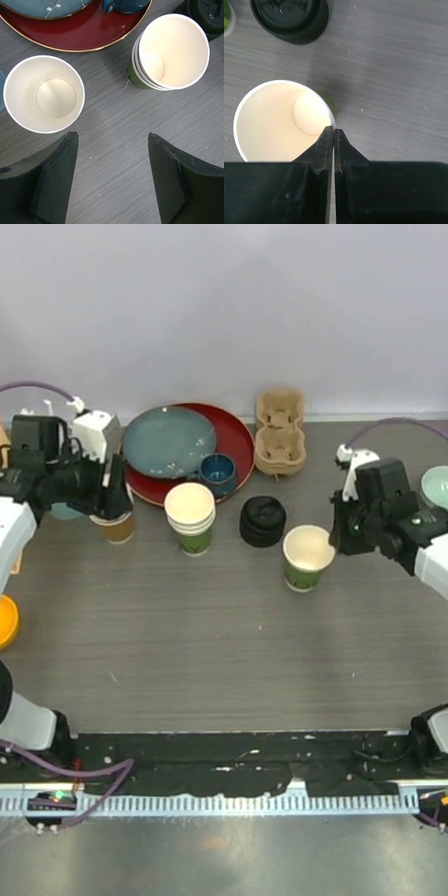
[request] I need to know which of the spot at (165,31) and the spot at (84,197) is farther from the camera.
[reply] The spot at (84,197)
[request] I need to know if the spot at (84,35) is closer than 170 millimetres to the camera. Reply YES or NO.
[reply] NO
[request] Checking: how far is the spot at (166,9) from my camera right now in mm?
[reply] 361 millimetres
